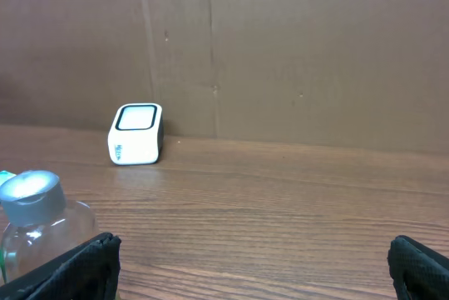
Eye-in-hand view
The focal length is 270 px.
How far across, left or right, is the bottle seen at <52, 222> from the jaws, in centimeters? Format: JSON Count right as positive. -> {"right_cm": -14}
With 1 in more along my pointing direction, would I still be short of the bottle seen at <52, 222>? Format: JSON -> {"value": true}
